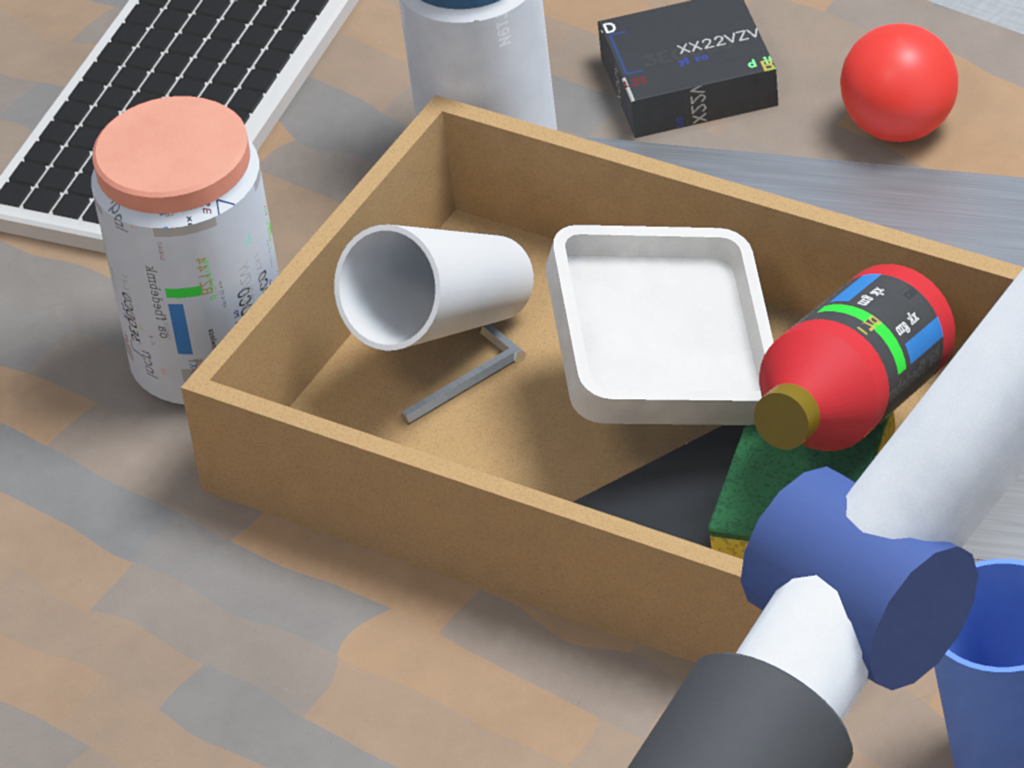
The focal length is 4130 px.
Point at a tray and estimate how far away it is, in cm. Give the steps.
Location: (659, 324)
Edges: (556, 324), (769, 326)
Apparent size = √((769 - 556)² + (326 - 324)²) = 213 px
Real size ≈ 11.2 cm
Distance = focal length · real size / apparent size = 4130 · 11.2 / 213 = 217.2 cm
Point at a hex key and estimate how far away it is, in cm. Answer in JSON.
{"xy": [469, 378], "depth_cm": 222.1}
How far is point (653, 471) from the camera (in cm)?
215.4
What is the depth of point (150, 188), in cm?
214.0
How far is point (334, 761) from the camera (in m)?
2.042
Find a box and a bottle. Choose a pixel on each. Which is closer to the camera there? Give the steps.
Box: at (687, 64), depth ≈ 237.1 cm
Bottle: at (853, 360), depth ≈ 204.6 cm
Compare the depths: 204.6 < 237.1
Answer: bottle
